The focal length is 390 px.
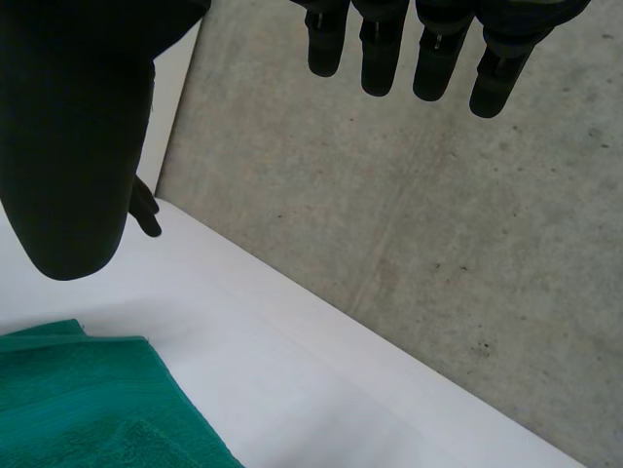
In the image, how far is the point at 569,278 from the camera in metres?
0.512

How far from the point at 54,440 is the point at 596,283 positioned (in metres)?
0.606

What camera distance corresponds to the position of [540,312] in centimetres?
53.2

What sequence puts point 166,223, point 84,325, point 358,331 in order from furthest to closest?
point 166,223 > point 358,331 > point 84,325

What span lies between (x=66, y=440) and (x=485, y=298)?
1.742ft

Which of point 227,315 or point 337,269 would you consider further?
point 337,269

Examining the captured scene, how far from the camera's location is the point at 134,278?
0.533 meters

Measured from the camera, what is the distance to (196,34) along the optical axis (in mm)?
845

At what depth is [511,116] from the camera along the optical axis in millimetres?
544

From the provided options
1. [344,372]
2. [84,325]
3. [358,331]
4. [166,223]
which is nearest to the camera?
[84,325]

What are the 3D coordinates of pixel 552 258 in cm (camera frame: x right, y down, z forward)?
(33.6, 3.9, 52.2)

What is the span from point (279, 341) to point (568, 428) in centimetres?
41.1

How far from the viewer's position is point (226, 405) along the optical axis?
370mm

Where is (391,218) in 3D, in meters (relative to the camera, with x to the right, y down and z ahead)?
(0.140, -0.020, 0.641)

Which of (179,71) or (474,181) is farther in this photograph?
(179,71)

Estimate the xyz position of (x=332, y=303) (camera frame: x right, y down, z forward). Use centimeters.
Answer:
(4.5, 13.3, 70.4)

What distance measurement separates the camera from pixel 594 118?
1.623 feet

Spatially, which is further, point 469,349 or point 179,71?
point 179,71

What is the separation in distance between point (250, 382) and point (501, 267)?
389 mm

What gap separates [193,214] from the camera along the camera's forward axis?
88.8 centimetres

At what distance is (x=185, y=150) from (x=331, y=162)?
1.282 feet

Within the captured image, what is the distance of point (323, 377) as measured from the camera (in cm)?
47.2

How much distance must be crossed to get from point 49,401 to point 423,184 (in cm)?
53.9
